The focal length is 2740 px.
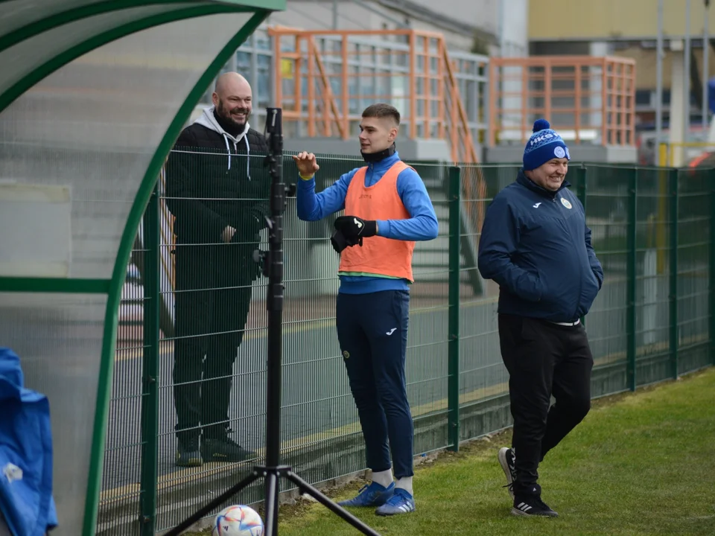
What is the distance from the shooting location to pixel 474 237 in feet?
63.9

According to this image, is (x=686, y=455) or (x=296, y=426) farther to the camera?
(x=686, y=455)

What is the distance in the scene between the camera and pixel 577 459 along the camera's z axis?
1768cm

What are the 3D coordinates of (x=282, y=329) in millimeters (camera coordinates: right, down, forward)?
(-399, 327, 14619)

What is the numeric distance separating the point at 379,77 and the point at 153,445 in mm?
33902

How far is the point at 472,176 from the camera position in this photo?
1909cm

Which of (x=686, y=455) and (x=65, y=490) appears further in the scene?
(x=686, y=455)

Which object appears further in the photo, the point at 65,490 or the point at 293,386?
the point at 293,386

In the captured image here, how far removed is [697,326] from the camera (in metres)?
27.3

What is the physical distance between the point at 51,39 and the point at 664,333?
16349 mm

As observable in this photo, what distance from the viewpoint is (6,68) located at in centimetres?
1029

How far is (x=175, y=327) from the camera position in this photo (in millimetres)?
12847

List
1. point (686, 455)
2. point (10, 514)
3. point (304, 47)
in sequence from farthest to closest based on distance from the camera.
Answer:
point (304, 47), point (686, 455), point (10, 514)

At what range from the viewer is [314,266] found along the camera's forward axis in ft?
49.9

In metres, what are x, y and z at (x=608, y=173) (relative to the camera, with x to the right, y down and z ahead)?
(2.13, -0.81, 23.31)

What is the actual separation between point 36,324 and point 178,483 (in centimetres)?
289

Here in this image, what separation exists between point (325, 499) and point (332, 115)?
32.9m

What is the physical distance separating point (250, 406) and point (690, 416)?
7871 millimetres

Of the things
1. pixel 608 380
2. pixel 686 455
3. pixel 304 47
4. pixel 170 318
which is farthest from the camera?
pixel 304 47

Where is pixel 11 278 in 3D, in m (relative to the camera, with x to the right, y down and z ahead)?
(-1.30, 0.04, 10.36)

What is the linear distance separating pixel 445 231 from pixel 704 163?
27571 mm

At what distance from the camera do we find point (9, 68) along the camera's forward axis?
33.7ft

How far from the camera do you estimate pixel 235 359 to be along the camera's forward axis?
13.8 metres
